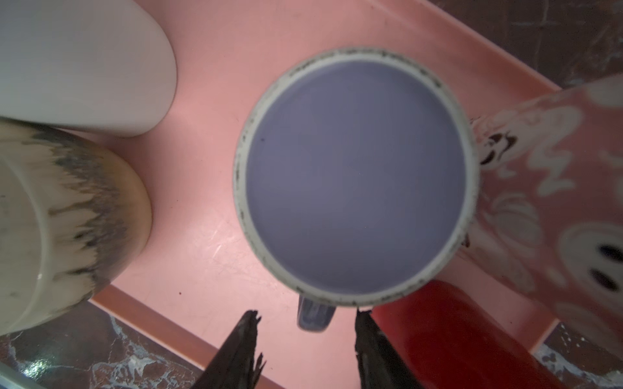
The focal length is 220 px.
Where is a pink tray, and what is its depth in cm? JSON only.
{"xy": [187, 289], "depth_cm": 16.8}
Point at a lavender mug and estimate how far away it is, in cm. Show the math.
Location: (355, 165)
Edges: (304, 61), (408, 293)
Apparent size = √((408 − 304)² + (293 − 61)²) = 254 px
Physical size ≈ 7.3 cm
Depth = focal length × physical size / apparent size = 220 × 7.3 / 254 = 6.3 cm
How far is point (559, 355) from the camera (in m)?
0.163
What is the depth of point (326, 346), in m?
0.168
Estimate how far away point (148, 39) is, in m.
0.125
